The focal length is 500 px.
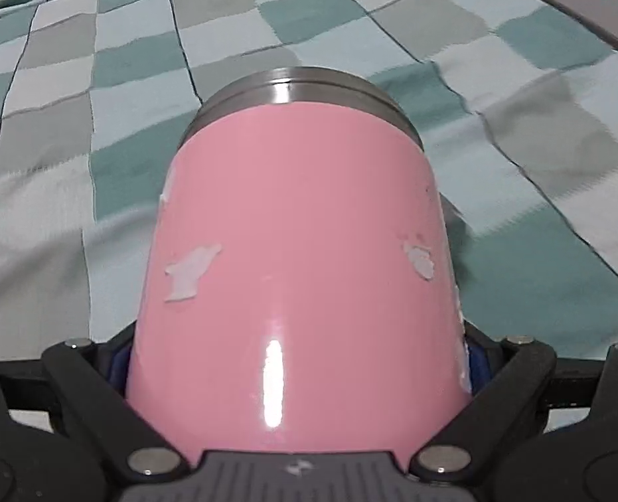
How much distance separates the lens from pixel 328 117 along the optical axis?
0.117m

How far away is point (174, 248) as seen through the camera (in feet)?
0.347

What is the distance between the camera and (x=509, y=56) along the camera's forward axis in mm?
413

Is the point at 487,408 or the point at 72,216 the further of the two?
the point at 72,216

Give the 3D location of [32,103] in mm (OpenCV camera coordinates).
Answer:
(-284, -144, 435)

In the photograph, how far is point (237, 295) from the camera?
0.091 meters

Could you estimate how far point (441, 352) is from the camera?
0.094m

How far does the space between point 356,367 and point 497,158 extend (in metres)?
0.299

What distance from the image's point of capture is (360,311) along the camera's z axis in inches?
3.54

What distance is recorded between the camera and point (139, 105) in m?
0.416

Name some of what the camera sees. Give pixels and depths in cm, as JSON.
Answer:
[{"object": "pink cup", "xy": [297, 256], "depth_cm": 9.4}]

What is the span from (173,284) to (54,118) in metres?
0.403

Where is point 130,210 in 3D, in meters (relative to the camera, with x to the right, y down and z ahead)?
(-0.121, -0.026, 0.322)

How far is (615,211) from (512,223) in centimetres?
8.3

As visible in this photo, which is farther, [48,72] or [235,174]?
[48,72]

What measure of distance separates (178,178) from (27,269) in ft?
0.777

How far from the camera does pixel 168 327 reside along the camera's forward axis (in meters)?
0.095

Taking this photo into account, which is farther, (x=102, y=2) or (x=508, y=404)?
(x=102, y=2)
